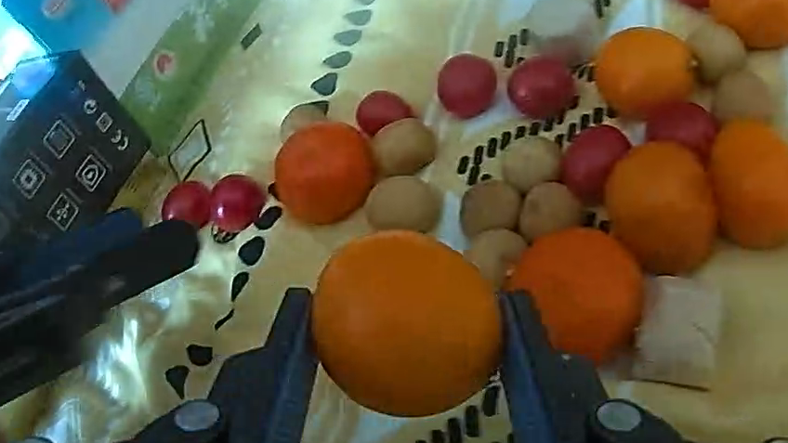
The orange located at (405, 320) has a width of 3.6 cm.
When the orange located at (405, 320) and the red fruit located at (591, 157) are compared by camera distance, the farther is the red fruit.
